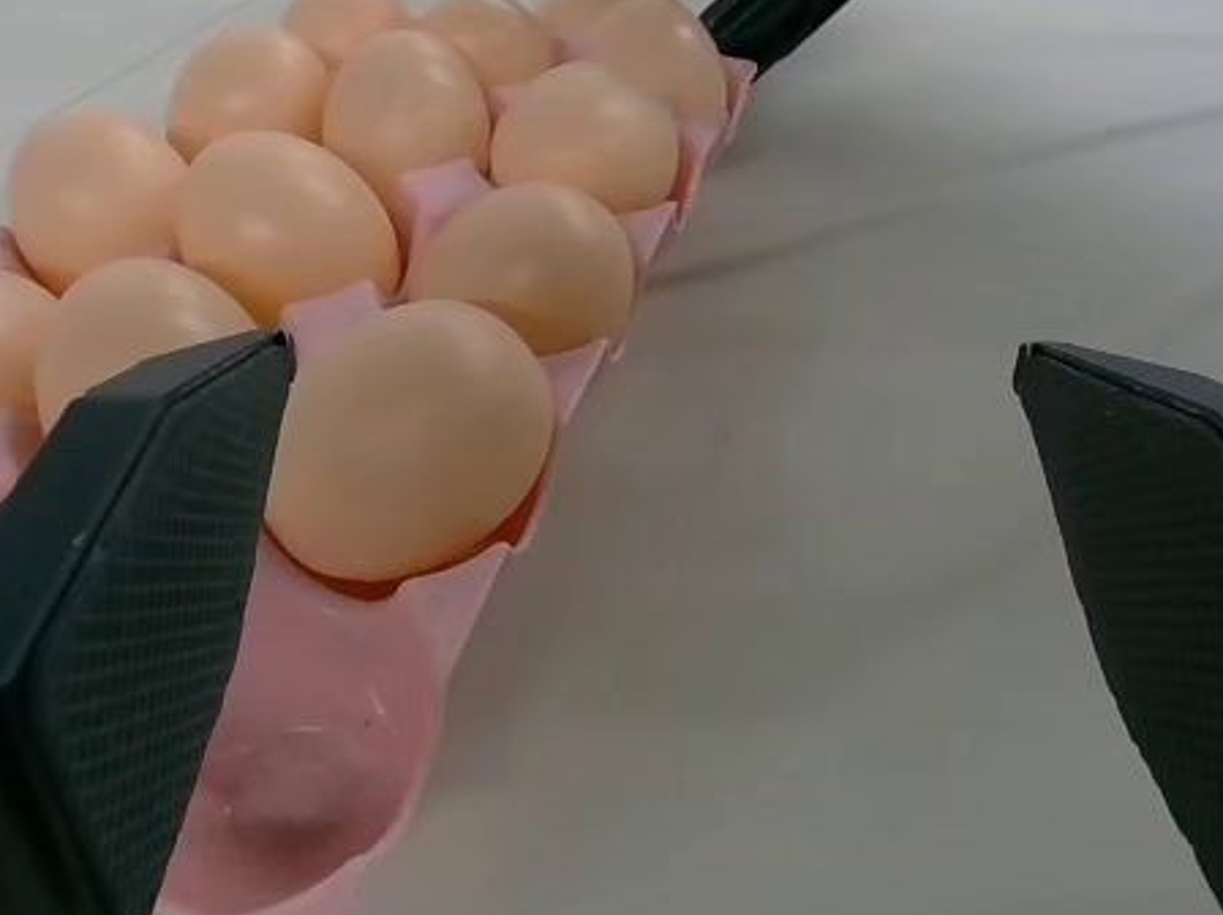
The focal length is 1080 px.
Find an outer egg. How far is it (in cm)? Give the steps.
Location: (415, 434)
Endpoints: (388, 580), (443, 303)
Apparent size = sqrt((443 - 388)^2 + (580 - 303)^2) = 282 px
Actual size ≈ 4.0 cm
Depth = focal length * actual size / apparent size = 1080 * 4.0 / 282 = 15.3 cm
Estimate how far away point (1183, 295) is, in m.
0.24
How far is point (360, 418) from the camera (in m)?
0.15
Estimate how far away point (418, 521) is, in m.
0.15
